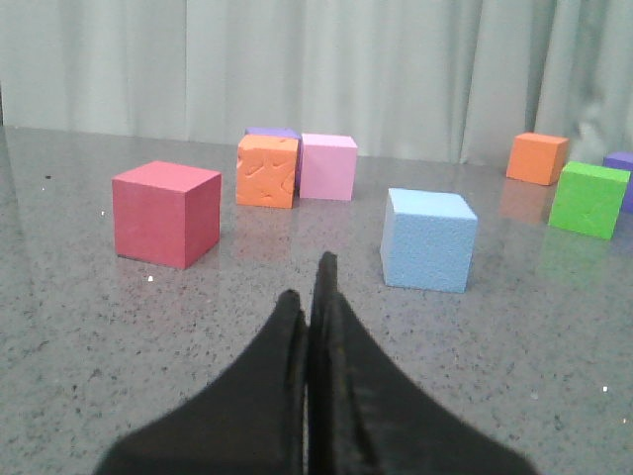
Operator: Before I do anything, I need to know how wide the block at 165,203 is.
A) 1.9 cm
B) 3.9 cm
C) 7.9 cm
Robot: C
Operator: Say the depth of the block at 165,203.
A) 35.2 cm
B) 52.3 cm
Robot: A
